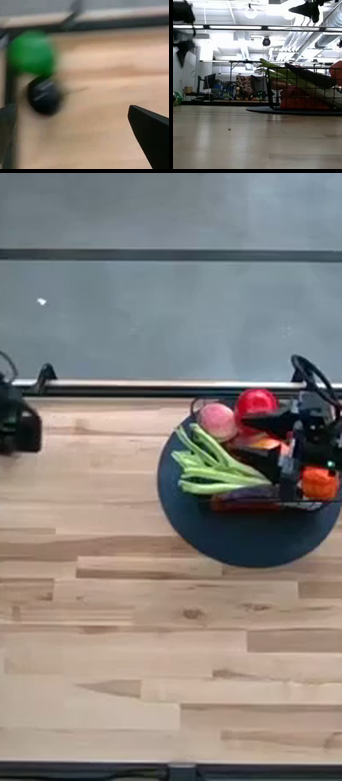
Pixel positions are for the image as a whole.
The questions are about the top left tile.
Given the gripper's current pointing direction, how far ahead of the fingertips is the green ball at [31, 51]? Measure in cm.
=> approx. 17.5 centimetres
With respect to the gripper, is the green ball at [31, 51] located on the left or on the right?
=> left
